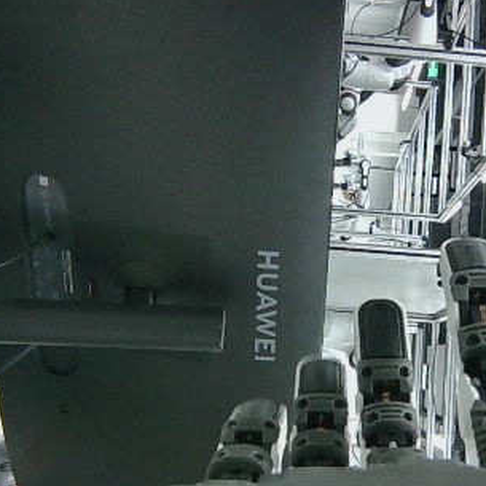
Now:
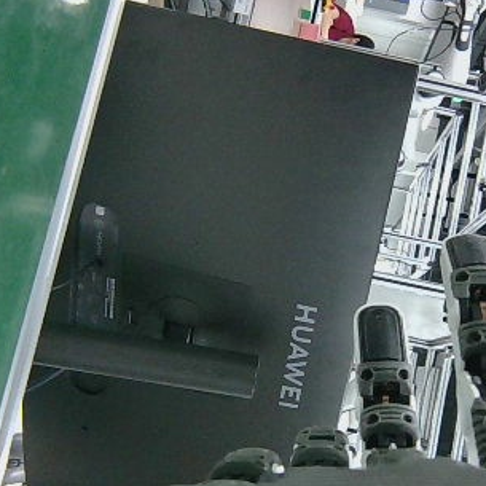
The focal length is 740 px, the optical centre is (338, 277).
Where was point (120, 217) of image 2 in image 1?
[64, 184]
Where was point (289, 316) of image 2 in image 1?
[251, 264]
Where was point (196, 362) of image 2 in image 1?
[159, 320]
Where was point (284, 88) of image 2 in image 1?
[212, 23]
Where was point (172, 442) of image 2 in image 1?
[154, 413]
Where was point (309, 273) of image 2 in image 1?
[266, 216]
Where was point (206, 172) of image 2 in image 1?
[145, 125]
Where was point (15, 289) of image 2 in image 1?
out of view
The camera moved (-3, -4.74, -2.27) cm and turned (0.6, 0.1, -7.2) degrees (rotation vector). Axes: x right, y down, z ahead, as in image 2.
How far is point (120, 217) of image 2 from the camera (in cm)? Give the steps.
In image 1: (64, 184)
Lens distortion: small
Corrected for the turn = (64, 184) rotated by (-0.6, -0.1, 7.2) degrees = (76, 158)
Parallax in y = 158 - 217 = -59 px
Pixels from centre = 158 - 277 = -119 px
Depth = (focal length * move down - pixels from centre * move ahead) / parallax = (740 * (-4.74) - (-119) * (-2.27)) / (-59) = (-3507.6 - 270.13) / (-59) = -3777.73 / (-59) = 64.0 cm
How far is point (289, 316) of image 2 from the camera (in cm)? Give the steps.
In image 1: (251, 264)
Lens distortion: small
Corrected for the turn = (251, 264) rotated by (-0.6, -0.1, 7.2) degrees = (252, 261)
Parallax in y = 261 - 316 = -55 px
Pixels from centre = 261 - 277 = -16 px
Depth = (focal length * move down - pixels from centre * move ahead) / parallax = (740 * (-4.74) - (-16) * (-2.27)) / (-55) = (-3507.6 - 36.32) / (-55) = -3543.92 / (-55) = 64.4 cm
